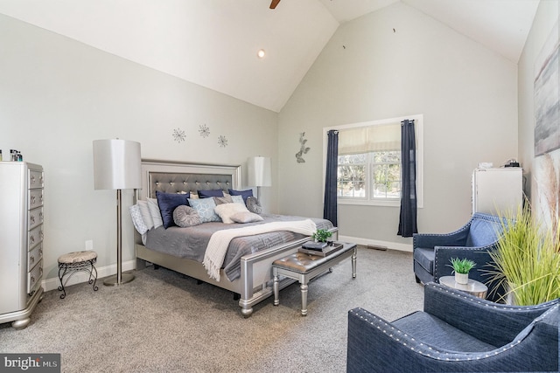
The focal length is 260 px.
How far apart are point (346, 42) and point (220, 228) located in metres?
4.31

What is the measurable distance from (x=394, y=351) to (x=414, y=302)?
1841mm

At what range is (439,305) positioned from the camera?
1.49 meters

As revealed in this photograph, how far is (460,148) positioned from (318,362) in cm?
383

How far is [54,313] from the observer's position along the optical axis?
242cm

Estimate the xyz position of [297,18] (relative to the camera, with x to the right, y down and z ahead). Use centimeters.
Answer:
(31, -289, 454)

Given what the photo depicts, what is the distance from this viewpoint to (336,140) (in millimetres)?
5199

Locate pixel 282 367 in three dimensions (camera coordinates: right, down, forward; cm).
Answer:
(1, 116, 169)

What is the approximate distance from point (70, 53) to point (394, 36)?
4749 millimetres

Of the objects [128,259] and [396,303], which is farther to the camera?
[128,259]

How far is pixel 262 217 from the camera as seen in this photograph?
4145 millimetres

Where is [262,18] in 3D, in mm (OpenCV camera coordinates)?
(-270, -2656, 4168)

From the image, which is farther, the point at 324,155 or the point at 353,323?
the point at 324,155

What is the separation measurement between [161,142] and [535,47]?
4.54m

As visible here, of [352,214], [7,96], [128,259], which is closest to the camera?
[7,96]

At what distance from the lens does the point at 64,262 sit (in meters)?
2.68

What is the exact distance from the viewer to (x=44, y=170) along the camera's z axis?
2.90 metres

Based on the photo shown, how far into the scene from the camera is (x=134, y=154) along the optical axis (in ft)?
10.00

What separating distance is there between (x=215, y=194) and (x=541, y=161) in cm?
384

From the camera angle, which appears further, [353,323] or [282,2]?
[282,2]

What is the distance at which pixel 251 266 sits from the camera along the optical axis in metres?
2.36

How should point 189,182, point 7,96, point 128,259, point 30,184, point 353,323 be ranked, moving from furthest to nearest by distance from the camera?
1. point 189,182
2. point 128,259
3. point 7,96
4. point 30,184
5. point 353,323

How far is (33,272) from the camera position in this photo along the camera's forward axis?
7.84 feet
